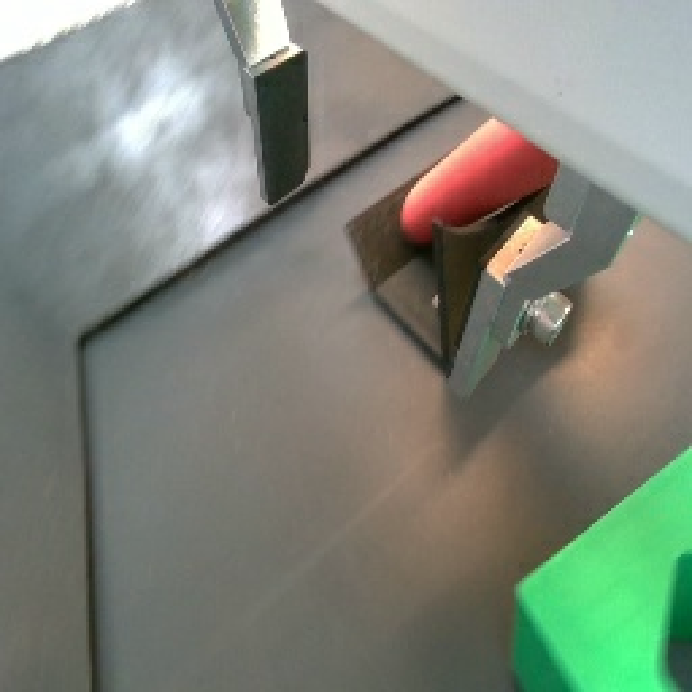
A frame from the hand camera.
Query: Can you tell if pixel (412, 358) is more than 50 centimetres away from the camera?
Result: nope
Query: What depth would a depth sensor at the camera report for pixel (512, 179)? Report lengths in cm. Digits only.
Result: 19.8
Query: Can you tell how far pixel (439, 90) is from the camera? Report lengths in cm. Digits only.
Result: 44.9
